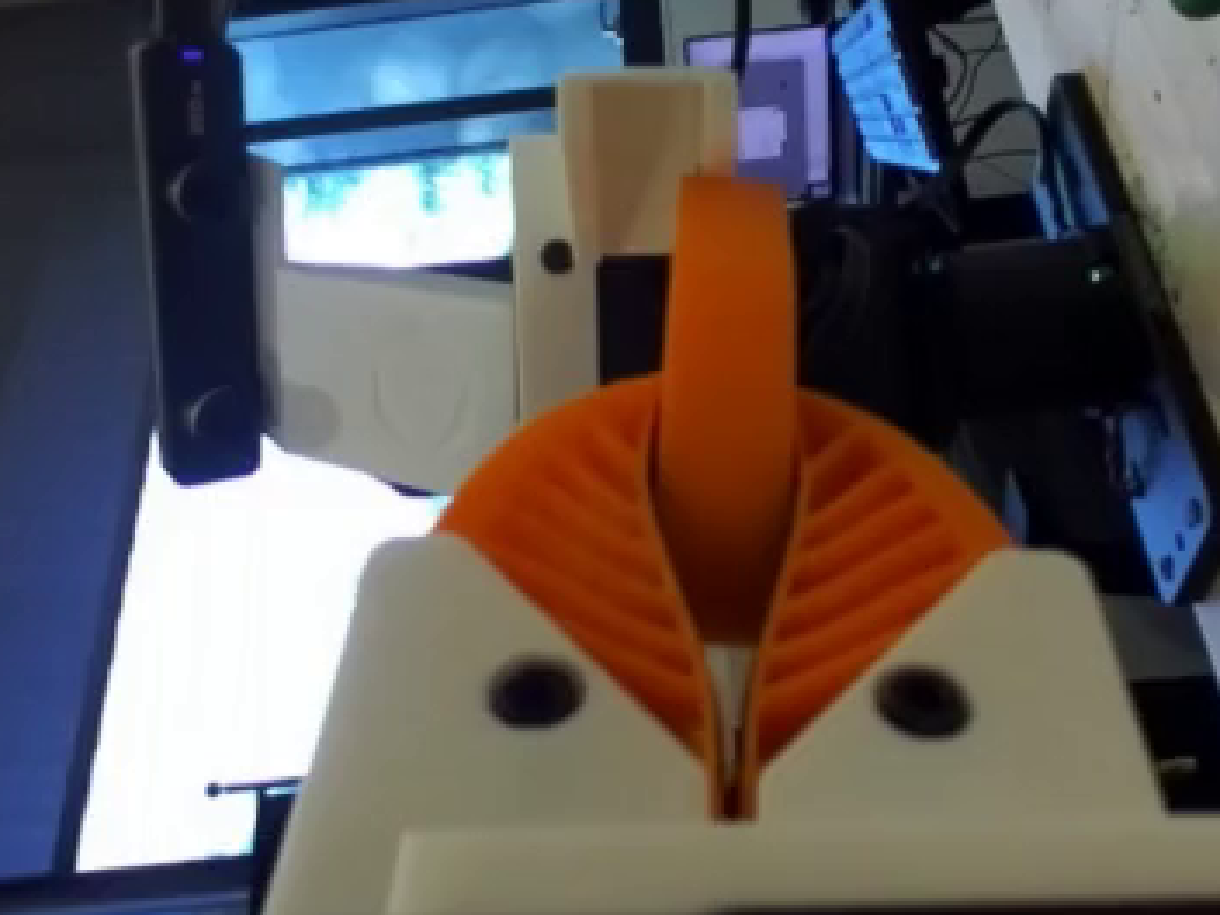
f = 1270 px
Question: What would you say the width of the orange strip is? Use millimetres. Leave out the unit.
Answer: 16

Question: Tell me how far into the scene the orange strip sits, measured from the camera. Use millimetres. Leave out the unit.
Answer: 149

